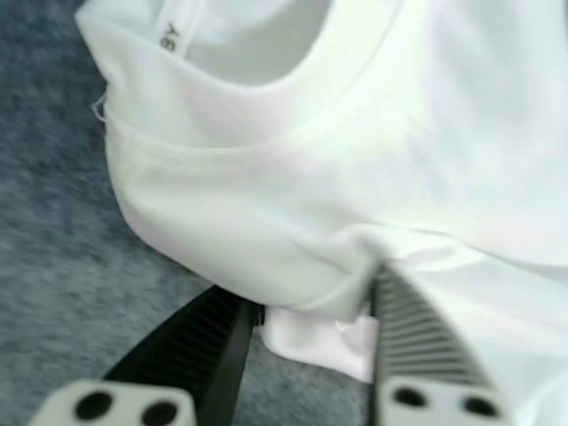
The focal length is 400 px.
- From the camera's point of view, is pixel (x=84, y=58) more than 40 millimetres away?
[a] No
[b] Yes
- [b]
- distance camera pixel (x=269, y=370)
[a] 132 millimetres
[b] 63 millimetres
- [a]
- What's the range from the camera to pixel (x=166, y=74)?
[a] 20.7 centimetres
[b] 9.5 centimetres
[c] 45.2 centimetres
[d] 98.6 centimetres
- [b]
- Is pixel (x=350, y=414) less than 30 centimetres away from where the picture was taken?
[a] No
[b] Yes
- [b]
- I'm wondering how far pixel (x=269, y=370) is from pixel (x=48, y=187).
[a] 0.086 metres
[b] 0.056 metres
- [a]
